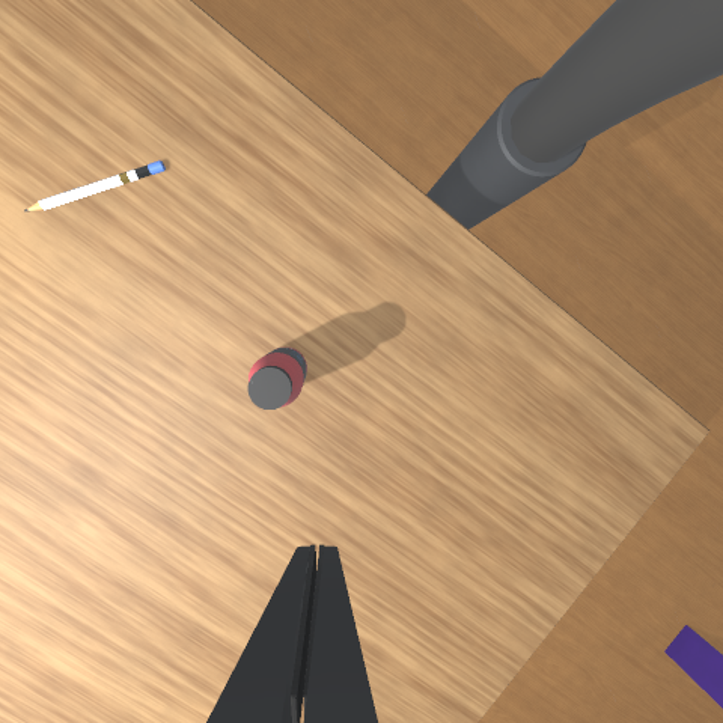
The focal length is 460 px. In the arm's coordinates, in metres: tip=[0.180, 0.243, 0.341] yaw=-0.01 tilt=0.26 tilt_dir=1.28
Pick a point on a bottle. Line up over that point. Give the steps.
Bottle: at (276, 380)
Where the gripper would land: (322, 379)
Error right in the image ~ -0.031 m
Error up in the image ~ 0.018 m
Image right, in the arm's axes = (cos(yaw), sin(yaw)) = (cos(-0.01), sin(-0.01)) = (1.000, -0.010)
Image up, in the arm's axes = (-sin(yaw), cos(yaw)) = (0.010, 1.000)
Move = error right * image right + error up * image up = -0.031 * (1.000, -0.010) + 0.018 * (0.010, 1.000) = (-0.031, 0.018) m
New position = tip + move = (0.180, 0.243) + (-0.031, 0.018) = (0.149, 0.261) m
Length of the move = sqrt((-0.031)**2 + 0.018**2) = 0.036 m
Lined up before moving (within 0.02 m)? 0.036 >= 0.02, so no
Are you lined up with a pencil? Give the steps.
Pencil: at (98, 186)
Where the gripper would land: (322, 379)
Error right in the image ~ -0.200 m
Error up in the image ~ 0.181 m
Image right, in the arm's axes = (cos(yaw), sin(yaw)) = (cos(-0.01), sin(-0.01)) = (1.000, -0.010)
Image up, in the arm's axes = (-sin(yaw), cos(yaw)) = (0.010, 1.000)
Move = error right * image right + error up * image up = -0.200 * (1.000, -0.010) + 0.181 * (0.010, 1.000) = (-0.198, 0.183) m
New position = tip + move = (0.180, 0.243) + (-0.198, 0.183) = (-0.018, 0.426) m
Length of the move = sqrt((-0.198)**2 + 0.183**2) = 0.270 m
Lined up (within 0.02 m)? 0.270 >= 0.02, so no
